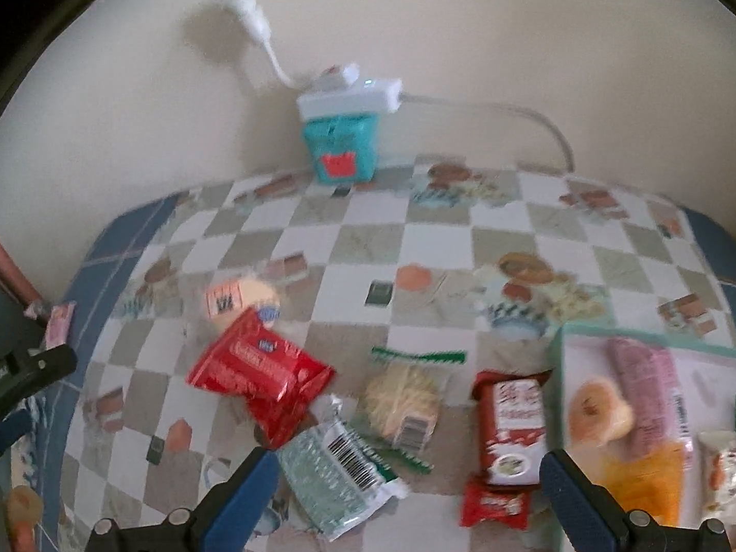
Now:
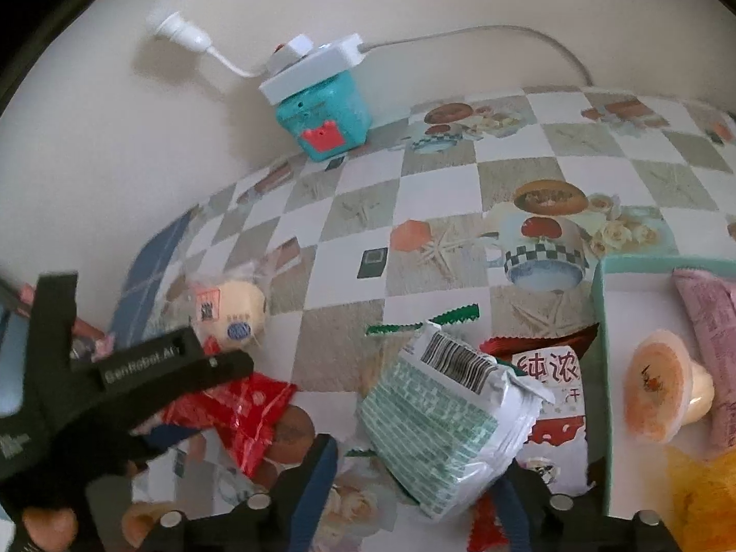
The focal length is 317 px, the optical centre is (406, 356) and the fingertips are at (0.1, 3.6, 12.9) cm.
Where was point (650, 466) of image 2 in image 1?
[590, 465]
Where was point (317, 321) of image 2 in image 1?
[325, 335]
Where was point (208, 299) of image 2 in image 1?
[225, 293]
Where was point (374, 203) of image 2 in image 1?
[381, 241]
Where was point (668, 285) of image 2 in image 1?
[606, 346]
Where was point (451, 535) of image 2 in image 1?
[444, 517]
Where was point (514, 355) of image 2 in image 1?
[497, 383]
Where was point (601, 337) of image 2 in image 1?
[557, 376]
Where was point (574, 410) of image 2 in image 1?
[537, 423]
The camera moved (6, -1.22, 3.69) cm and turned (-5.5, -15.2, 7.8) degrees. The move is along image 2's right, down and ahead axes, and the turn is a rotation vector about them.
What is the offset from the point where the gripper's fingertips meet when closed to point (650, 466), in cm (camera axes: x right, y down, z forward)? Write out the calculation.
Match in image 1: (590, 465)
Lens distortion: too large to triangulate
Depth by eye ≈ 11.1 cm
Right of the camera ≈ 11.6 cm
Down from the camera ≈ 5.3 cm
Offset = (right, down, depth) − fingertips = (11.6, 5.3, 11.1) − (0.1, 3.6, 12.9) = (11.5, 1.7, -1.8) cm
Would closing now pinch that exact spot? no
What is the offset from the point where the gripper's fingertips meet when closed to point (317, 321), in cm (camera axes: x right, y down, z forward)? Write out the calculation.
Match in image 1: (325, 335)
Lens distortion: small
Without the rotation = (325, 335) rotated by (5.5, 15.2, -7.8) degrees = (406, 311)
Disparity in x = 406 − 317 = 89 px
Pixels from centre = 406 − 406 = 0 px
Depth = (focal length × move right − pixels from centre × move ahead) / disparity = (317 × 6 − 0 × 3.69) / 89 = (1902 − 0) / 89 = 1902 / 89 = 21.4 cm
Right of the camera ≈ -6.2 cm
Down from the camera ≈ -2.4 cm
Offset = (right, down, depth) − fingertips = (-6.2, -2.4, 21.4) − (0.1, 3.6, 12.9) = (-6.3, -6.0, 8.5) cm
Would closing now pinch that exact spot? no
